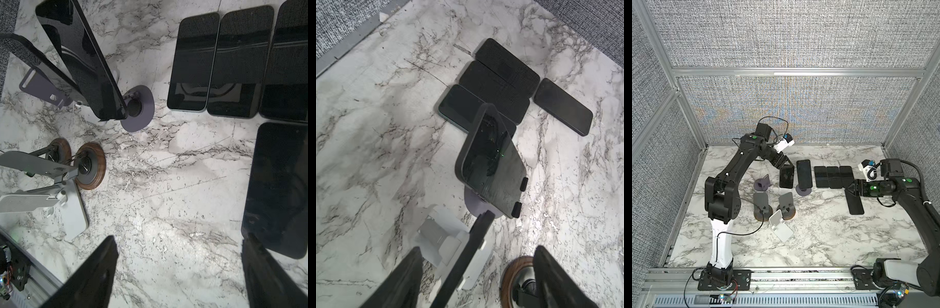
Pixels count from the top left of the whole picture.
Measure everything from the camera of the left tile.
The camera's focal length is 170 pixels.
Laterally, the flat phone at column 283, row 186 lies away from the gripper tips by 13.7 cm right.
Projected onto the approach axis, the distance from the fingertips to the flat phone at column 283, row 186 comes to 10.5 cm.
